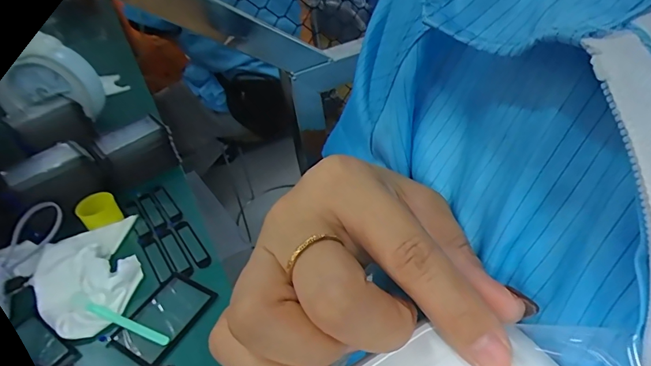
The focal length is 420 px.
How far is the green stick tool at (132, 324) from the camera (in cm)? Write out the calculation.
Edge pixels: (86, 304), (168, 343)
True size parallel to the image plane: about 8.1 cm
Size in pixels = sqrt((168 - 86)^2 + (343 - 304)^2) = 91 px
Distance = focal length * true size / size in pixels = 420 * 8.1 / 91 = 37.4 cm
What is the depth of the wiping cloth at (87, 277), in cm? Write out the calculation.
Edge pixels: (88, 231), (87, 337)
True size parallel to the image plane: about 10.4 cm
Size in pixels = sqrt((88 - 87)^2 + (337 - 231)^2) = 106 px
Distance = focal length * true size / size in pixels = 420 * 10.4 / 106 = 41.2 cm
